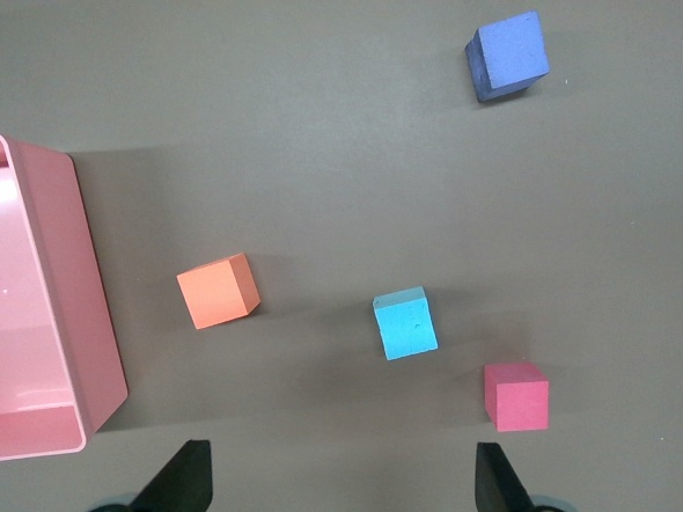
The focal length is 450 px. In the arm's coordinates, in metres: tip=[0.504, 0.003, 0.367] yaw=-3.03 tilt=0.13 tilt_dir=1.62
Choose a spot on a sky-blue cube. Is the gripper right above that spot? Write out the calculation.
Sky-blue cube: at (402, 312)
Spot straight below the gripper: (367, 266)
Error right in the picture ≈ 0.038 m
Error up in the picture ≈ -0.038 m
Picture right, in the arm's axes = (cos(yaw), sin(yaw)) = (cos(-3.03), sin(-3.03)) = (-0.994, -0.111)
Picture up, in the arm's axes = (-sin(yaw), cos(yaw)) = (0.111, -0.994)
Move = error right · picture right + error up · picture up = 0.038 · (-0.994, -0.111) + (-0.038) · (0.111, -0.994) = (-0.042, 0.034) m
Goal = tip + move = (0.504, 0.003) + (-0.042, 0.034) = (0.462, 0.037) m
Length of the move = √((-0.042)² + 0.034²) = 0.054 m
Lined up (within 0.02 m)? 0.054 ≥ 0.02, so no
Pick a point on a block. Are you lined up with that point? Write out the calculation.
Block: at (505, 52)
Spot straight below the gripper: (367, 266)
Error right in the picture ≈ 0.141 m
Error up in the picture ≈ 0.218 m
Picture right, in the arm's axes = (cos(yaw), sin(yaw)) = (cos(-3.03), sin(-3.03)) = (-0.994, -0.111)
Picture up, in the arm's axes = (-sin(yaw), cos(yaw)) = (0.111, -0.994)
Move = error right · picture right + error up · picture up = 0.141 · (-0.994, -0.111) + 0.218 · (0.111, -0.994) = (-0.116, -0.232) m
Goal = tip + move = (0.504, 0.003) + (-0.116, -0.232) = (0.388, -0.229) m
Length of the move = √((-0.116)² + (-0.232)²) = 0.259 m
Lined up (within 0.02 m)? 0.259 ≥ 0.02, so no
